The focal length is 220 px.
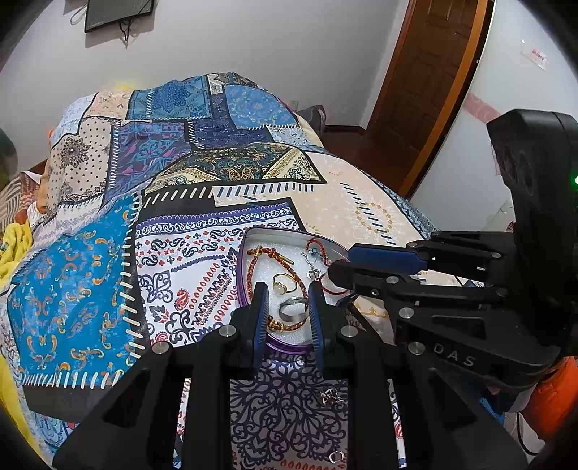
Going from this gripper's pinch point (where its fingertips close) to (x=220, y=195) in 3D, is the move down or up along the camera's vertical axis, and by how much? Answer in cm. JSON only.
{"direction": "up", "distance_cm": 7.5}

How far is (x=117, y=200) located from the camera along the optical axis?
240 millimetres

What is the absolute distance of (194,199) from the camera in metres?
0.21

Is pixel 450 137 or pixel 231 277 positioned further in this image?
pixel 450 137

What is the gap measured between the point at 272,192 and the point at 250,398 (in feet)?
0.68

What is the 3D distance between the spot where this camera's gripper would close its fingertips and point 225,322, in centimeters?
5.6

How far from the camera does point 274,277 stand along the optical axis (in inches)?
6.22

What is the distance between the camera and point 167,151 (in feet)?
1.19

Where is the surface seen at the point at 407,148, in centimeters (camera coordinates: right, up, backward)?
(98.3, 70.5, -156.7)

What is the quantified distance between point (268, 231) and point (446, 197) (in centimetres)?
113.4

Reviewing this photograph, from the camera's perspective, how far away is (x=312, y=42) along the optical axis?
112.8cm

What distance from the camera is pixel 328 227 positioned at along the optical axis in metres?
0.24

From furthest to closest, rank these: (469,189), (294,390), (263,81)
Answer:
(263,81), (469,189), (294,390)

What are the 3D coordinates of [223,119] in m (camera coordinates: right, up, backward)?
(-0.183, 0.316, -0.539)

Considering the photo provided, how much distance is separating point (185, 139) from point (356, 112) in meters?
1.93

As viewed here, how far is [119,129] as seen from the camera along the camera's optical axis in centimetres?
36.7

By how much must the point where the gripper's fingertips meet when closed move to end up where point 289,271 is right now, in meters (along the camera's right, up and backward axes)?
(0.000, 0.006, -0.036)

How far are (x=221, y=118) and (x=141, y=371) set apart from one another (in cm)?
62.6

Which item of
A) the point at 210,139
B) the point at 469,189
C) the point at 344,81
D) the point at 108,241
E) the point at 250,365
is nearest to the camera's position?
the point at 250,365

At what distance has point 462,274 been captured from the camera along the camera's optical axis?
11.2cm

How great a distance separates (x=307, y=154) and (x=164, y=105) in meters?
0.48

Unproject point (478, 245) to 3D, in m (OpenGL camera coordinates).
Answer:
(0.129, -0.008, -0.111)

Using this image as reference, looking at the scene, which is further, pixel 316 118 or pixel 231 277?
pixel 316 118

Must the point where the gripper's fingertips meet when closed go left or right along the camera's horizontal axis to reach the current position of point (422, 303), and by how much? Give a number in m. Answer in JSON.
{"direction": "right", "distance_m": 0.063}

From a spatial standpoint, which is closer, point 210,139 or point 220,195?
point 220,195

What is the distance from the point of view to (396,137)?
1.65 meters

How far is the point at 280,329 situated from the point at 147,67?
142.9 cm
